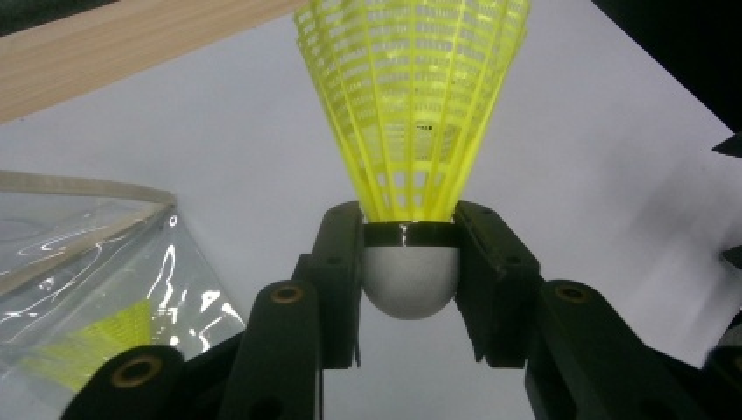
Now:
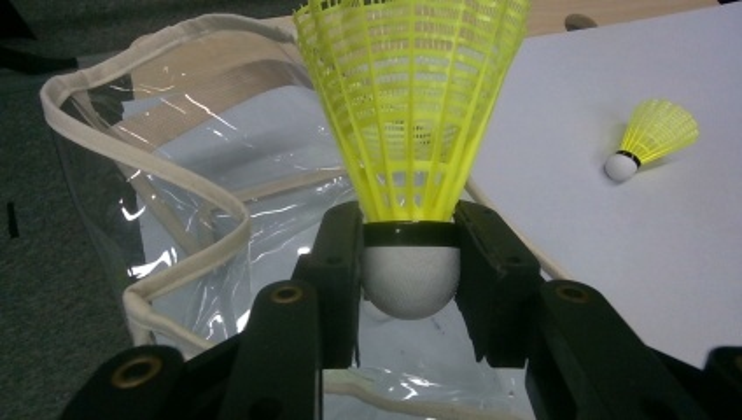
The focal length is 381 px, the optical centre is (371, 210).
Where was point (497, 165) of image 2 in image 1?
[280, 180]
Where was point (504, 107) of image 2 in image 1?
[276, 106]
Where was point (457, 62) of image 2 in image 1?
moved
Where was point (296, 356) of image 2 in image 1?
on the gripper
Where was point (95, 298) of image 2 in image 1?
out of view
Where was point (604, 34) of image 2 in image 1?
out of view
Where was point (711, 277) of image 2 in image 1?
[537, 229]
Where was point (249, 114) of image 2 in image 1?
out of view
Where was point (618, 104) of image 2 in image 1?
hidden
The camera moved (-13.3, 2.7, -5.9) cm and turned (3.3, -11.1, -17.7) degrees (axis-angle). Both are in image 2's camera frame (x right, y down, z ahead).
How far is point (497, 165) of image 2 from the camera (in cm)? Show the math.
In image 1: (280, 180)
Lens distortion: small
Corrected for the turn = (280, 180) rotated by (-3.3, 11.1, 17.7) degrees = (364, 188)
Parallax in x = 364 - 497 = -133 px
Pixels from centre = 364 - 371 = -7 px
Depth = (focal length · move right - pixels from centre · move ahead) / parallax = (381 · (-13.3) - (-7) · (-5.9)) / (-133) = (-5067.3 - 41.3) / (-133) = -5108.6 / (-133) = 38.4 cm
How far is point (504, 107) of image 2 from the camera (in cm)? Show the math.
In image 1: (276, 106)
Lens distortion: small
Corrected for the turn = (276, 106) rotated by (-3.3, 11.1, 17.7) degrees = (383, 119)
Parallax in x = 383 - 504 = -121 px
Pixels from centre = 383 - 371 = 12 px
Depth = (focal length · move right - pixels from centre · move ahead) / parallax = (381 · (-13.3) - 12 · (-5.9)) / (-121) = (-5067.3 - (-70.8)) / (-121) = -4996.5 / (-121) = 41.3 cm
